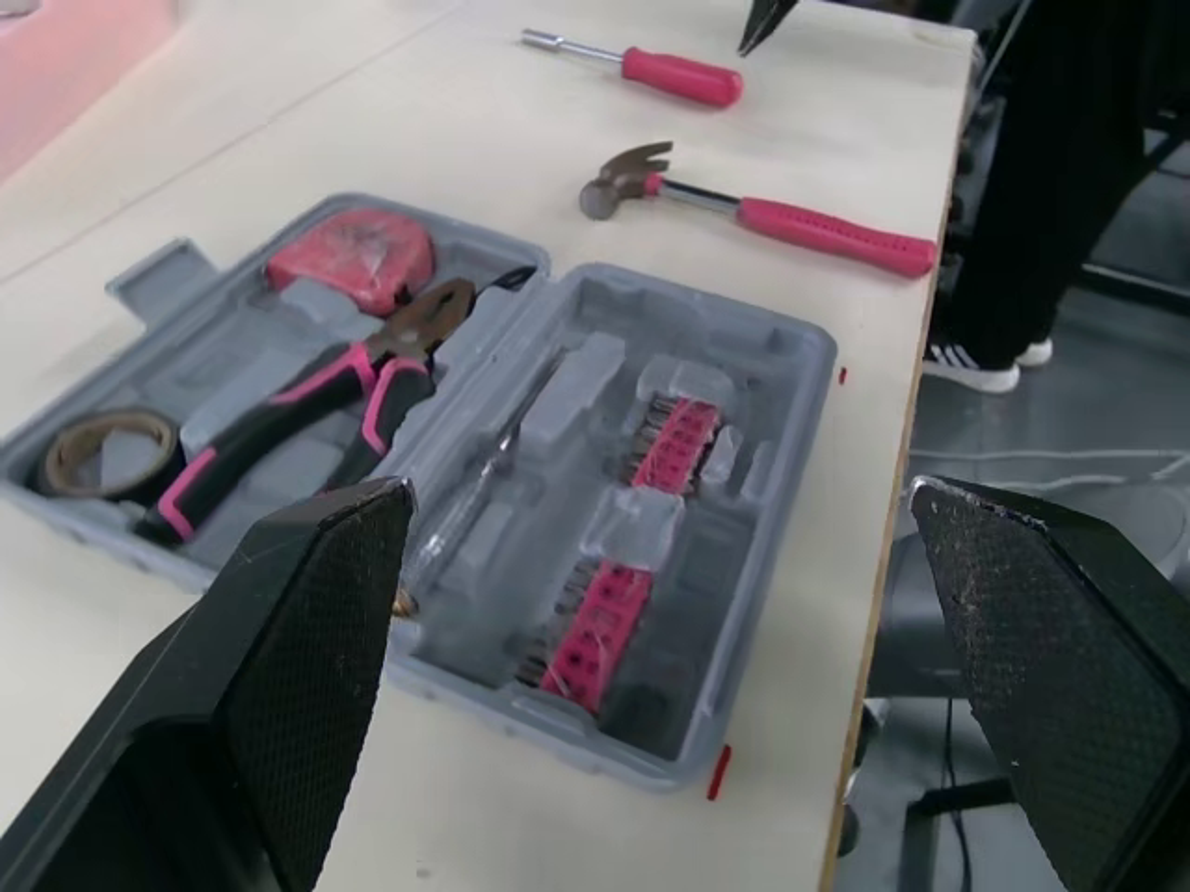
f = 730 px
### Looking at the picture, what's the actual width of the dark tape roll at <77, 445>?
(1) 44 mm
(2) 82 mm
1

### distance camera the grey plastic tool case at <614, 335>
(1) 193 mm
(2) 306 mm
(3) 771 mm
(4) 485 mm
2

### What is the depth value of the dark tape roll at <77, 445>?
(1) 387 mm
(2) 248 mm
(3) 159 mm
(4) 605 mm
2

